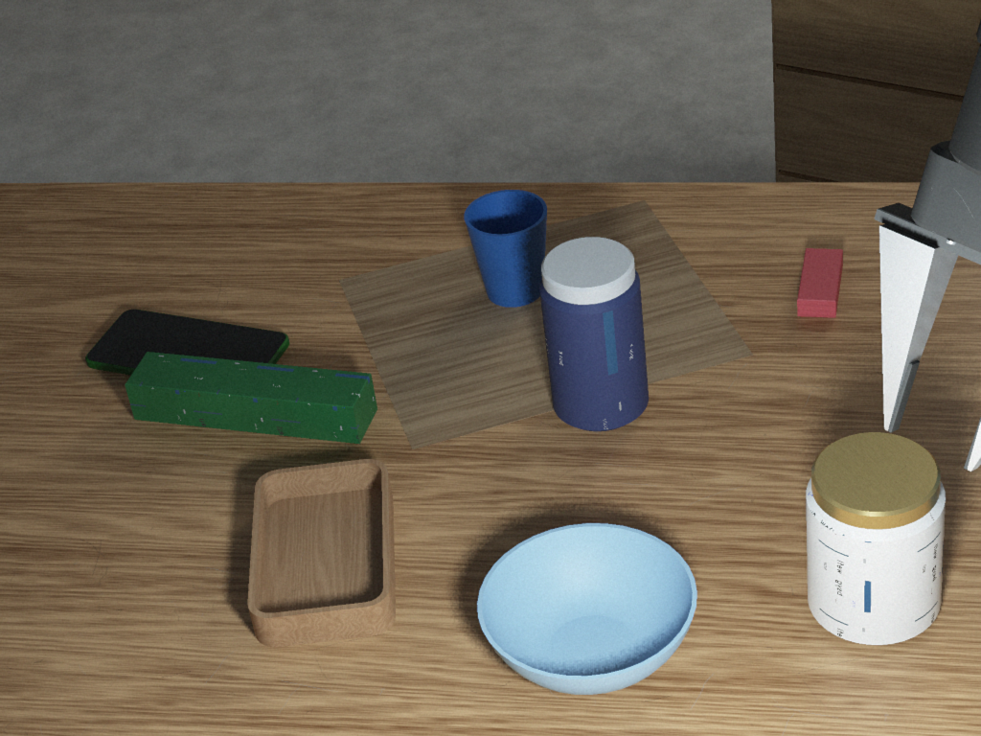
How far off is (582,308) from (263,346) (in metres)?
0.316

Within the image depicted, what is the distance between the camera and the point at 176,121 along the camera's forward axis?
134.74 inches

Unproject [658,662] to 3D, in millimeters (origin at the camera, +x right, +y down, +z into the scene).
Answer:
(105, 185, 1244)

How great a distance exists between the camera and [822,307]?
1565 mm

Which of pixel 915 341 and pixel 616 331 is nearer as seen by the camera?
pixel 915 341

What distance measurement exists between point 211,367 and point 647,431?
344mm

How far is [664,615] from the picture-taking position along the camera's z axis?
4.300 ft

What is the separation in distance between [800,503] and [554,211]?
0.435m

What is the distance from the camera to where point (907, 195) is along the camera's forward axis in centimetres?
169.5

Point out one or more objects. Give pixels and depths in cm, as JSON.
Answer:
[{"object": "block", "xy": [820, 283], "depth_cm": 158.0}, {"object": "jar", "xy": [875, 538], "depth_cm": 122.8}]

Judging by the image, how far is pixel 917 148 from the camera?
2.638 m

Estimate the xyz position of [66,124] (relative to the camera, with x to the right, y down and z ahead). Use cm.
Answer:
(-73.9, -42.5, 345.6)

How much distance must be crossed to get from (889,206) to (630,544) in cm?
44.8

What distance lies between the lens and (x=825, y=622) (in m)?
1.295

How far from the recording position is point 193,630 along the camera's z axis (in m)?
1.371

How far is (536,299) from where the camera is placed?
1633mm

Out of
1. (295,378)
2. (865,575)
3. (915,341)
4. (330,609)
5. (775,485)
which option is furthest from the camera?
(295,378)

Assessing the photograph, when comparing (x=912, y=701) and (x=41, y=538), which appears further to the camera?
(x=41, y=538)
